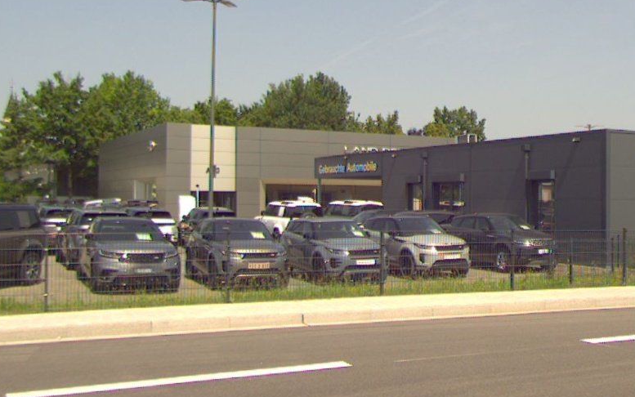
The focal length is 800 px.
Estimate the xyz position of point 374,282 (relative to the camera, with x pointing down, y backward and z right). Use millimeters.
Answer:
(1348, -13448, 993)

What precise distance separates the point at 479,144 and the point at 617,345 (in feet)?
73.3

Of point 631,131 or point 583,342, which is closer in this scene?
point 583,342

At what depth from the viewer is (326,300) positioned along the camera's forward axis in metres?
11.7

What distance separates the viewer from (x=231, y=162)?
174 ft

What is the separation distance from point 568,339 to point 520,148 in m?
19.6

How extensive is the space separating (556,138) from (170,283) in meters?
23.8

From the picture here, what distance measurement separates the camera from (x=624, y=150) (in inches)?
961

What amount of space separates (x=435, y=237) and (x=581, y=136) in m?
6.72

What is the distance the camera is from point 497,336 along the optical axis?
29.3 ft

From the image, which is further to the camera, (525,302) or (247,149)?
(247,149)

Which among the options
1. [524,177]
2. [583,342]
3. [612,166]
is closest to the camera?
[583,342]

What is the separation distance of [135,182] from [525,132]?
124 feet

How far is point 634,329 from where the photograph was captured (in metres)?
9.24

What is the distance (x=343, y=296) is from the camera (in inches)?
484

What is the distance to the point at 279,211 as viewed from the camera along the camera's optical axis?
106ft

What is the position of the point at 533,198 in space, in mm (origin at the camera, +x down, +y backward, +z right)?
(15, -27233, 7528)

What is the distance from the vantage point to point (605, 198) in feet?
79.4

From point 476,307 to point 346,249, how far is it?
340 inches

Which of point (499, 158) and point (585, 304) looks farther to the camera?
point (499, 158)

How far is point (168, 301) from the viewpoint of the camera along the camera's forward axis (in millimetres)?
3968

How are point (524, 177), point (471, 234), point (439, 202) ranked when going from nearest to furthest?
point (471, 234) < point (524, 177) < point (439, 202)

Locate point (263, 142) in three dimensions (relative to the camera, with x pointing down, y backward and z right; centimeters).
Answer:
(-353, -5342, -337)
